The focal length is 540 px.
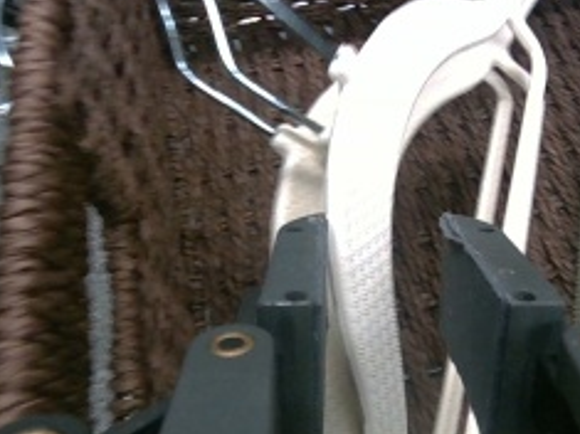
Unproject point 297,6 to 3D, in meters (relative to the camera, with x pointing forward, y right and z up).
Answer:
(0.266, 0.004, 0.104)

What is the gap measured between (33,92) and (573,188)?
20.1 centimetres

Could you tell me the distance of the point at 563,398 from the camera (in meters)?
0.066

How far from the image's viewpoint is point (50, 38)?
0.112 m

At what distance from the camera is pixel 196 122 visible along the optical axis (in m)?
0.249

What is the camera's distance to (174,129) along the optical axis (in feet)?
0.807

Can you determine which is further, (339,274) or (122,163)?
(122,163)

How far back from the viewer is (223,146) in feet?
0.790

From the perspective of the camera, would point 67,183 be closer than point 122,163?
Yes

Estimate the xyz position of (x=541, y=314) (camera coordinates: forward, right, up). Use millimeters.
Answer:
(73, 36, -14)

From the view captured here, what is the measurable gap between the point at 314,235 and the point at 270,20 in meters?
0.200

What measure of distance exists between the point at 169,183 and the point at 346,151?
11.7cm

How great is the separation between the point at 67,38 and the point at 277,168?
0.121 metres

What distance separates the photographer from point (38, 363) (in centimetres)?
8.4

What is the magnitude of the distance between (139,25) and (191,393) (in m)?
0.177

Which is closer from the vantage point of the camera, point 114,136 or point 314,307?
point 314,307

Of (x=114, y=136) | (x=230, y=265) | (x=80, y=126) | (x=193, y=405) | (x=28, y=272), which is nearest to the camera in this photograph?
(x=193, y=405)

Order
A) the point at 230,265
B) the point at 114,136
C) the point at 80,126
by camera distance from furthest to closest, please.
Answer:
the point at 230,265
the point at 114,136
the point at 80,126

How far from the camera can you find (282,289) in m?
0.080

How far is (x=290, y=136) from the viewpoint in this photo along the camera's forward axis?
12.9 cm

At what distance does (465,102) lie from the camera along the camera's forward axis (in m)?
0.241

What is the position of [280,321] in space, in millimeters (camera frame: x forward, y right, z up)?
(76, -1, -15)

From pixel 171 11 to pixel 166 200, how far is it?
0.352ft
